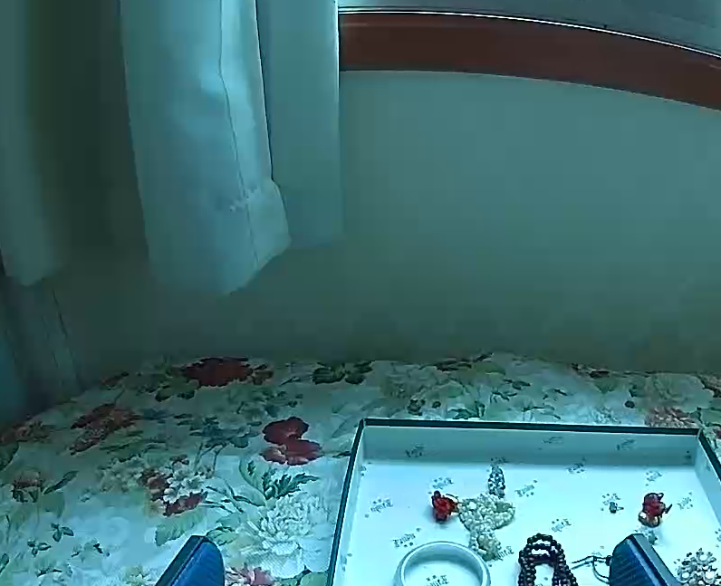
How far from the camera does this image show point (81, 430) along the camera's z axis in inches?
22.15

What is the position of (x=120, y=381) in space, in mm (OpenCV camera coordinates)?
(-314, 103, 671)

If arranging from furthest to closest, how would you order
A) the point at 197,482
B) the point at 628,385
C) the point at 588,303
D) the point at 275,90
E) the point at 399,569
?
the point at 588,303 → the point at 628,385 → the point at 275,90 → the point at 197,482 → the point at 399,569

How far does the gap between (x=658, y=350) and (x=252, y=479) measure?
568 millimetres

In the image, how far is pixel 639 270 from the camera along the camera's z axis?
665 millimetres

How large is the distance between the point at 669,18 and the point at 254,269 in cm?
64.7

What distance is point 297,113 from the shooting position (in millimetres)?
546

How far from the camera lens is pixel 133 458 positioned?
508 mm

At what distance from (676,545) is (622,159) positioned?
1.490 feet

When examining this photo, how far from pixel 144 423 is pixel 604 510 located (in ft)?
1.579

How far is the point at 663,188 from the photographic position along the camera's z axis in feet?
2.047

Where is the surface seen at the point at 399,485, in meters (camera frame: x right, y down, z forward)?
(0.033, 0.165, 0.460)

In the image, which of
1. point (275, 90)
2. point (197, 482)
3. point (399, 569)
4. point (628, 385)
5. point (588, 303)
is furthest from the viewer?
point (588, 303)

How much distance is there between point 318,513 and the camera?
0.437m

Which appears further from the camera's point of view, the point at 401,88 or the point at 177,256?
the point at 401,88

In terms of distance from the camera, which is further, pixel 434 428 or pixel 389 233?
pixel 389 233

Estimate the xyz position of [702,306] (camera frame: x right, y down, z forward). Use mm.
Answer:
(469, 1, 670)

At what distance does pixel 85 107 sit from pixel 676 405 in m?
0.779

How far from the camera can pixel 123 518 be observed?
1.419 ft

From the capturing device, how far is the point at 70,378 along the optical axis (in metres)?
0.814

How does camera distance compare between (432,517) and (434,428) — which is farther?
(434,428)

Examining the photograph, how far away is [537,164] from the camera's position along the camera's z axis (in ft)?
2.084

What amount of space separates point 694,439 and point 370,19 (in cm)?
56.3
